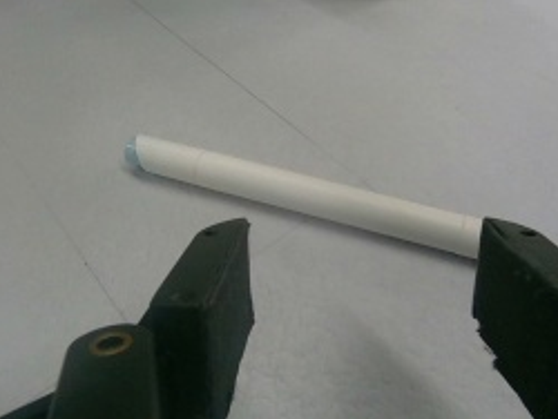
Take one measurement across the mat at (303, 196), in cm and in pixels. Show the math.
True size: about 1.3 cm
Opposite edges: (299, 213), (309, 177)
Size in pixels = sqrt((309 - 299)^2 + (213 - 177)^2) = 37 px
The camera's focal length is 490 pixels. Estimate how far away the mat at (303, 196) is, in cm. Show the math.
Depth = focal length * true size / size in pixels = 490 * 1.3 / 37 = 17.2 cm
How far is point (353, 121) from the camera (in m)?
0.199
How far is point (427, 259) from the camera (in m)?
0.158
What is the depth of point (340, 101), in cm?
20.7
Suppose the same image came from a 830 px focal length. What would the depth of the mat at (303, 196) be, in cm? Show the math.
Depth = focal length * true size / size in pixels = 830 * 1.3 / 37 = 29.2 cm
